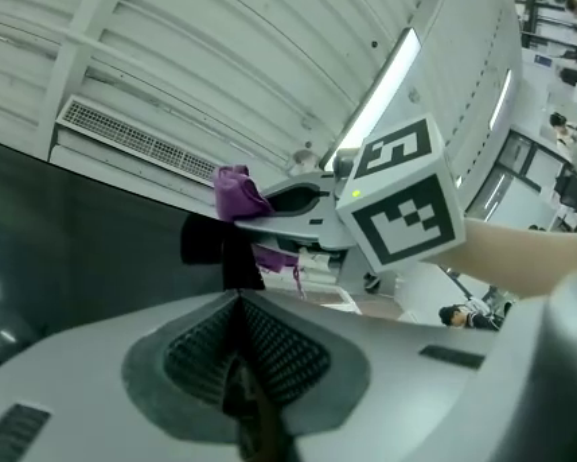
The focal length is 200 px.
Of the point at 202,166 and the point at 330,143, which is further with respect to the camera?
the point at 330,143

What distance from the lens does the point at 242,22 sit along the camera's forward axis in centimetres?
80.8

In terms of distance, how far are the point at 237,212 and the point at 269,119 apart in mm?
1362

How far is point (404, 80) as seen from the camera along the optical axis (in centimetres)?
112.9

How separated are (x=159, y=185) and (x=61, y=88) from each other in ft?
2.595

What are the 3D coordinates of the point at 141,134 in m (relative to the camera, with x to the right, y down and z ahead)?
(-0.762, -0.501, 0.802)

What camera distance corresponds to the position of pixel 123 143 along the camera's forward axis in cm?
73.6

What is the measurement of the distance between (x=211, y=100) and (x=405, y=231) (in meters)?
1.353

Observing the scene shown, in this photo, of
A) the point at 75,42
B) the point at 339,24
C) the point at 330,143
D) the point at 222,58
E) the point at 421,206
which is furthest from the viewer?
the point at 330,143

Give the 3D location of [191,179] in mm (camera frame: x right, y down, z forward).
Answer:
(-556, -289, 1055)

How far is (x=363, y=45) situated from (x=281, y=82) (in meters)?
0.797

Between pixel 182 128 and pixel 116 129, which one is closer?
pixel 116 129

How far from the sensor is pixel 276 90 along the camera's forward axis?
1197mm

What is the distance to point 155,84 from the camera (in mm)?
819

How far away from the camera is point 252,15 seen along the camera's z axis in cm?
80.0

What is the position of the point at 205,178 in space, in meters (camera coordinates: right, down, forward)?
(-0.482, -0.302, 1.086)

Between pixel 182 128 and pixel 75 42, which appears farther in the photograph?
pixel 182 128

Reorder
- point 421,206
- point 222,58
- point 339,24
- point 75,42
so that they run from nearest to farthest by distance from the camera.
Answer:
1. point 421,206
2. point 75,42
3. point 222,58
4. point 339,24

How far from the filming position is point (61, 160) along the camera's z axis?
22.85 inches

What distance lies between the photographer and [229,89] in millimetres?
1057

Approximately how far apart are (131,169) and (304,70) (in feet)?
4.376

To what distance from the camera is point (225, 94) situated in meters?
1.067

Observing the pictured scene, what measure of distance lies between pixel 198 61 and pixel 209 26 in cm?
22.8
